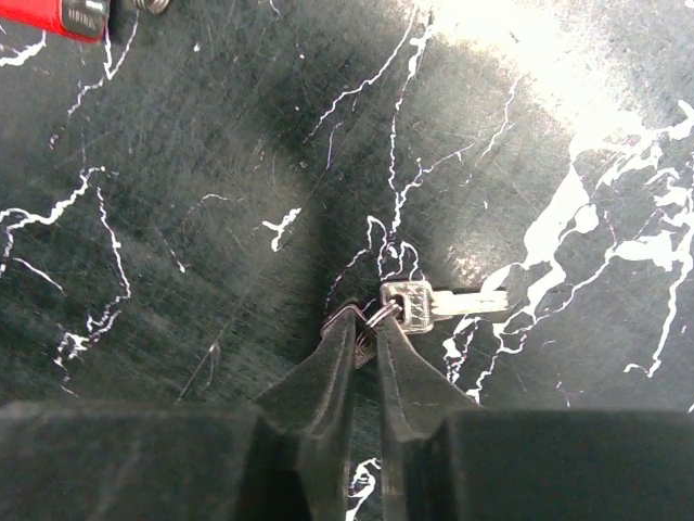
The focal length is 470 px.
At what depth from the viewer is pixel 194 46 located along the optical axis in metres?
0.129

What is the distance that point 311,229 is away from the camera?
14.6cm

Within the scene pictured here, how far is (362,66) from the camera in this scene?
0.127 meters

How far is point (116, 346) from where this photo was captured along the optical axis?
6.60 inches

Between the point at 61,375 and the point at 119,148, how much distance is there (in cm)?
8.9

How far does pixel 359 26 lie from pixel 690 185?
105mm

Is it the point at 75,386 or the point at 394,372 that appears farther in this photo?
the point at 75,386

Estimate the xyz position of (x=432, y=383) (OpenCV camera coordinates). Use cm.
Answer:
(1.6, 2.4, 8.9)

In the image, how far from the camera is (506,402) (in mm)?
164

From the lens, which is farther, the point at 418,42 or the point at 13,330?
the point at 13,330

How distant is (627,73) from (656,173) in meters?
0.030

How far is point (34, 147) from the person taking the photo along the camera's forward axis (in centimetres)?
14.3

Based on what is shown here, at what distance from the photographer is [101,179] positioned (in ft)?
0.475

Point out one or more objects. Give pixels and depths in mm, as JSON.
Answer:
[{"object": "black marbled table", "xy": [182, 217], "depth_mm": 147}, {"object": "silver key", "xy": [445, 303], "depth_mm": 150}]

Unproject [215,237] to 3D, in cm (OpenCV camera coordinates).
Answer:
(-4.1, -0.7, 14.9)

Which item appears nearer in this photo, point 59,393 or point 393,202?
point 393,202

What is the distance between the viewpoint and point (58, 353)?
0.559 ft

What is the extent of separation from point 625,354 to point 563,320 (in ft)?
0.086
